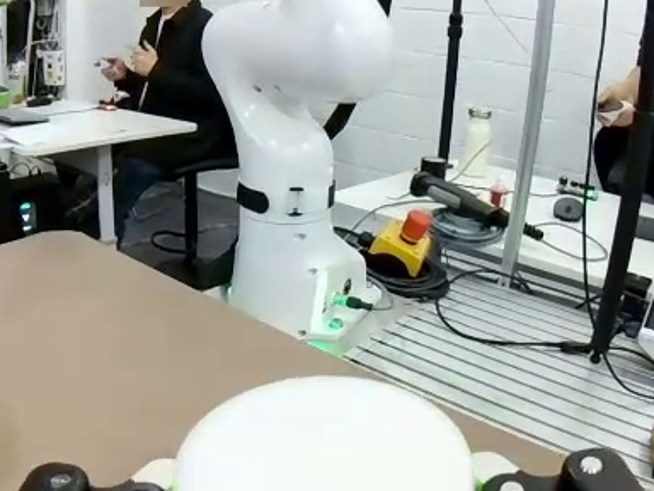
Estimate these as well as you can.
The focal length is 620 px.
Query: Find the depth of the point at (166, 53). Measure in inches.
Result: 82 inches
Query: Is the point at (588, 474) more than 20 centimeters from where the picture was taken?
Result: no
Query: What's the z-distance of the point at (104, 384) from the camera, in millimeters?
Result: 404 millimeters
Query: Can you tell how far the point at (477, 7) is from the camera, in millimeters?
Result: 2382 millimeters
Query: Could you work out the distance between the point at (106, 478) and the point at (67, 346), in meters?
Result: 0.16 meters
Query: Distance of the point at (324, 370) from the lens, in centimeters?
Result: 44 centimeters
